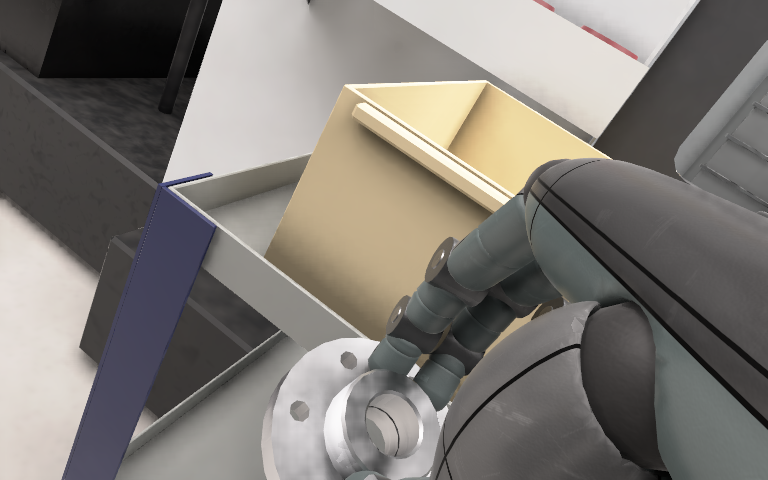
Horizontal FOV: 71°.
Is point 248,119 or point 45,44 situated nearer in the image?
point 248,119

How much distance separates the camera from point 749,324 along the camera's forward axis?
0.216ft

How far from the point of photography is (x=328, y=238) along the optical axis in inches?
13.41

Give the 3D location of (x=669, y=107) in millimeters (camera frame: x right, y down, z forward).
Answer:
(392, -182, 737)

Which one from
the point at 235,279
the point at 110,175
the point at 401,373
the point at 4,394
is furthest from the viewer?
the point at 110,175

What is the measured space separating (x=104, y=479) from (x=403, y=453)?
0.377m

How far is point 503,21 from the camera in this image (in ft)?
2.060

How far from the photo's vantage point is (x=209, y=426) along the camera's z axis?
0.643m

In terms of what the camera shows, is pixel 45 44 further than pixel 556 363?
Yes

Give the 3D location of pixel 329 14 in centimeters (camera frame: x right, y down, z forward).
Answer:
(-8.8, -36.5, 86.9)

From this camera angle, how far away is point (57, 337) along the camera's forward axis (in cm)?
120.7

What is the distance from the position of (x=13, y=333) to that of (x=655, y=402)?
1389 mm

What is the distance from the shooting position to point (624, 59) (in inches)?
23.20

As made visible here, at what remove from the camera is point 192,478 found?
1.911 feet

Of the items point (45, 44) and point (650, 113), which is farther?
point (45, 44)

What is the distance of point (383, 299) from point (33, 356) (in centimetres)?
111.9

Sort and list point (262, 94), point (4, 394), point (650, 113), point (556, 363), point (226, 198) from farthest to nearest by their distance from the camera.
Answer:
point (4, 394) → point (262, 94) → point (650, 113) → point (226, 198) → point (556, 363)

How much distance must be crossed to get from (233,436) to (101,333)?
0.642 m

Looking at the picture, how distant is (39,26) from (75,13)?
9.1 cm

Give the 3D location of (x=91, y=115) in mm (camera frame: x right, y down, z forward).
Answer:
(-723, -308, 1326)

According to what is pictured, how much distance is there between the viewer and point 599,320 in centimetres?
8.8

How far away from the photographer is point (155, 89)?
161.6 cm

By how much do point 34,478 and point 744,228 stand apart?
46.82 inches
